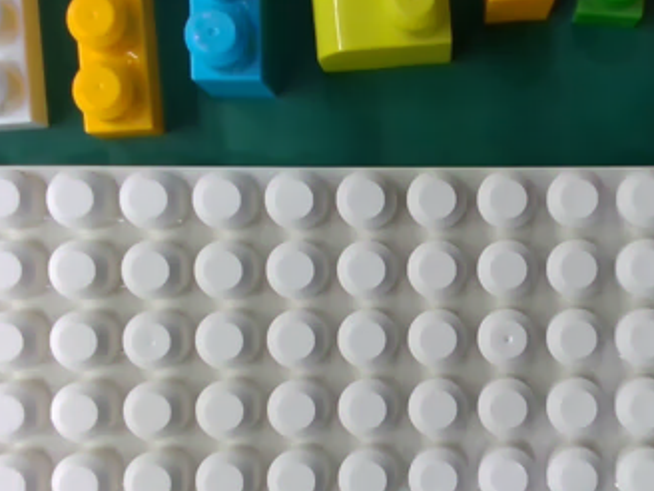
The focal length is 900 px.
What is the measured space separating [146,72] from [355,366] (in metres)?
0.17

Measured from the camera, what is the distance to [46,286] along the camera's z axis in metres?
0.43

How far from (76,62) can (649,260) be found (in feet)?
0.94

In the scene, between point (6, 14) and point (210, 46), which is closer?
point (210, 46)

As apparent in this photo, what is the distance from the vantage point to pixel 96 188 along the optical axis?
42.5cm

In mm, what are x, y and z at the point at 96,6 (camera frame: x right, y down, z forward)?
(-100, -105, 427)

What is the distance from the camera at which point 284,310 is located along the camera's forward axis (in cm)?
41.6

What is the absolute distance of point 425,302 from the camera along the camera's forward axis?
0.41m

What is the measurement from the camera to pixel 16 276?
42.6 cm

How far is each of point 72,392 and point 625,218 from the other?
0.26 metres

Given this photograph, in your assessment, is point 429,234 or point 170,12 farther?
point 170,12

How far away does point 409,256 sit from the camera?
16.18 inches

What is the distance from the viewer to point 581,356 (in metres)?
0.39

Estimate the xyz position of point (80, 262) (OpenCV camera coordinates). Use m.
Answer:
(-0.108, 0.008, 0.422)

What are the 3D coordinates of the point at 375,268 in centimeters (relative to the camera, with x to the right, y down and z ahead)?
(2.2, 1.0, 40.4)

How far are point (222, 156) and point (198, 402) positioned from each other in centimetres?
12.1

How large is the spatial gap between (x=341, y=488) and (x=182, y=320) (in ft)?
0.34

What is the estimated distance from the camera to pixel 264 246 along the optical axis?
0.42m

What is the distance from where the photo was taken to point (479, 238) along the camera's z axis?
1.335 feet

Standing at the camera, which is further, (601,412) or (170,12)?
(170,12)

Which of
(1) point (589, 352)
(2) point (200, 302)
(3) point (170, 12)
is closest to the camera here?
(1) point (589, 352)

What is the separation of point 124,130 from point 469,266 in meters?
0.17

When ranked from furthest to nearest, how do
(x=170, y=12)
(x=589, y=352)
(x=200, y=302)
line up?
(x=170, y=12) > (x=200, y=302) > (x=589, y=352)
